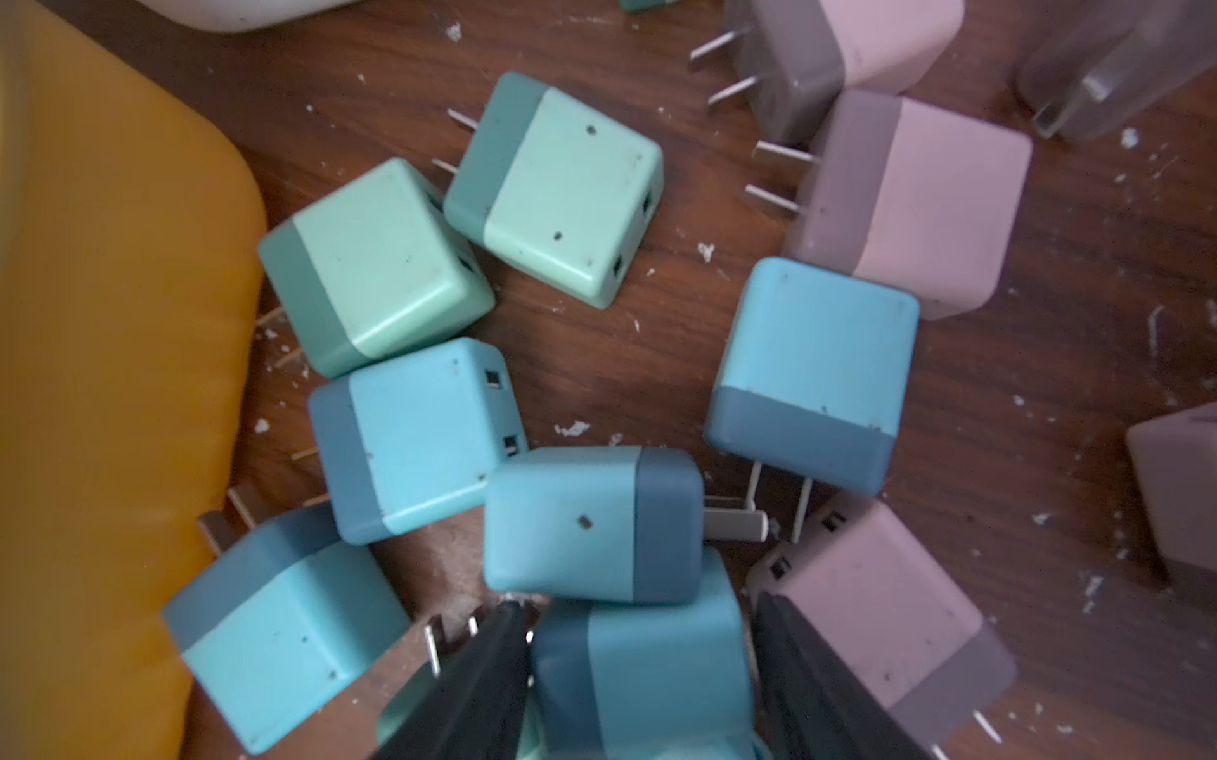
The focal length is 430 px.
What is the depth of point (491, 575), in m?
0.10
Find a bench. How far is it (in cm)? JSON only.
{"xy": [592, 369], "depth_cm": 13.8}
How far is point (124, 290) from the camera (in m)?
0.10
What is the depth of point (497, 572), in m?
0.10
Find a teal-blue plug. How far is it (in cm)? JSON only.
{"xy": [643, 670], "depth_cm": 8.7}
